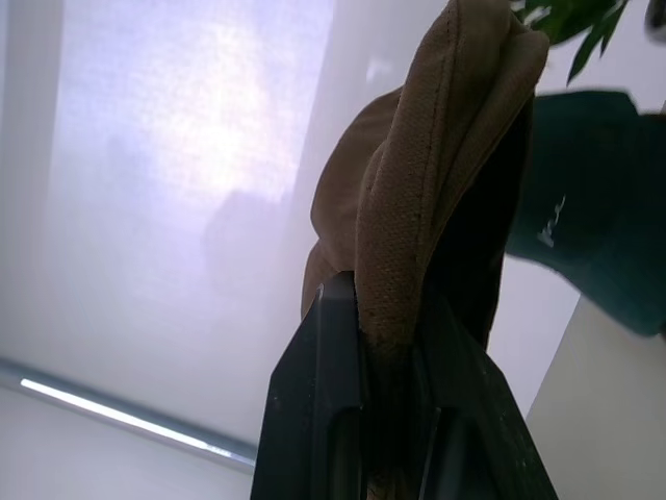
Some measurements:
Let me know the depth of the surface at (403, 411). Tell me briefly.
6.5 cm.
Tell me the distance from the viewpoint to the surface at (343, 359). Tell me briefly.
Somewhere near 6.0 cm.
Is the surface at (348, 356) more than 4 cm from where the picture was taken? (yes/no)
Yes.
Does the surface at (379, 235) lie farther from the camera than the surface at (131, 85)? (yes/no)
No.
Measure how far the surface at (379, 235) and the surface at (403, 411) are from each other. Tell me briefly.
Straight line: 2.9 cm.
